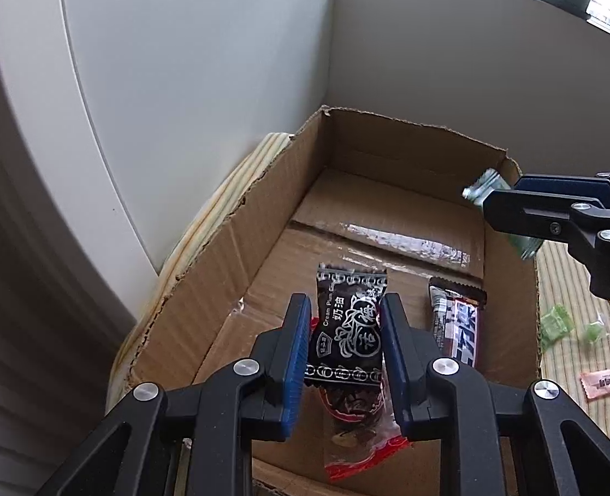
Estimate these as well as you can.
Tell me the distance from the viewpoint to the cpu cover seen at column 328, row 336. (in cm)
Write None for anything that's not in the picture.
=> None
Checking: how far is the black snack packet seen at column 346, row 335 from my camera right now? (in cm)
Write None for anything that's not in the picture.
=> 11.2 cm.
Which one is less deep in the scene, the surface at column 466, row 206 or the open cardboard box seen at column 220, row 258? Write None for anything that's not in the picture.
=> The open cardboard box seen at column 220, row 258.
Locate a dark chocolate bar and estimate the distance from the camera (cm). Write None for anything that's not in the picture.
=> column 461, row 324, 17.6 cm
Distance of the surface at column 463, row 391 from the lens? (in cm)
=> 6.7 cm.
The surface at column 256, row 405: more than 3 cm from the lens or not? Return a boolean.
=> True
